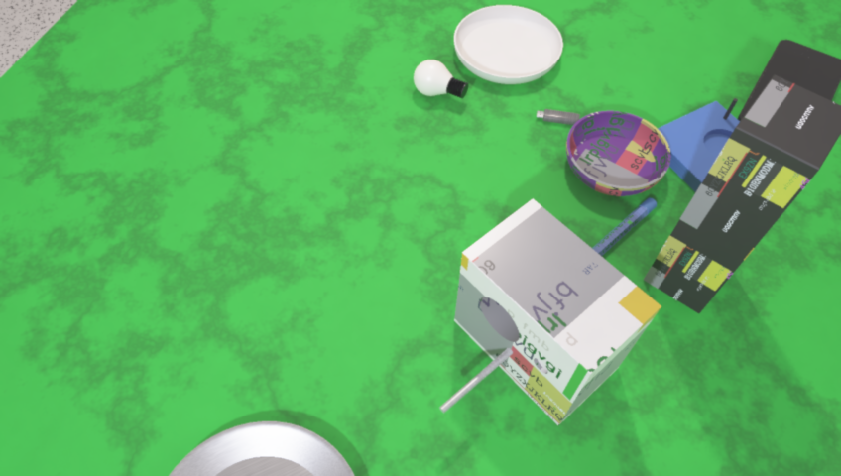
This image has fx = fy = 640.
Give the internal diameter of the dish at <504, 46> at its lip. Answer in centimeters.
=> 11.1 cm
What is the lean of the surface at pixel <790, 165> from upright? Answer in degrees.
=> 0°
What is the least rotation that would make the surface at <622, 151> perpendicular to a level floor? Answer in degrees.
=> 90°
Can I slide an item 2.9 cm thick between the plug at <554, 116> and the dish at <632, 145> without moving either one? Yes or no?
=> No
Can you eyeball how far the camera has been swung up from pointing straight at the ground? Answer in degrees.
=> 33°
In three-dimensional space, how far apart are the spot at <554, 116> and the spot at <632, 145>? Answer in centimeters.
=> 7.9 cm
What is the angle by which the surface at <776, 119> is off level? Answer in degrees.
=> 0°
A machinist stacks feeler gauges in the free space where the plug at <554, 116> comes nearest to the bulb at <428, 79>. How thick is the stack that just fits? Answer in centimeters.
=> 7.2 cm
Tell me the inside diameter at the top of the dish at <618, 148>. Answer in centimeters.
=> 8.9 cm
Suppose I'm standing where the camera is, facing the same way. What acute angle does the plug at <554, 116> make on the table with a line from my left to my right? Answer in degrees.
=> 10°
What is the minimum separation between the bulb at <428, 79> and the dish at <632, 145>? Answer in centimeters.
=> 11.1 cm
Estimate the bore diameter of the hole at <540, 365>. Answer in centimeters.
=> 1.3 cm
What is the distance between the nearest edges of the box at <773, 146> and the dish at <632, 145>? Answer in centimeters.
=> 4.2 cm
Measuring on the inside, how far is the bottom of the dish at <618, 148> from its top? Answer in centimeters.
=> 2.1 cm
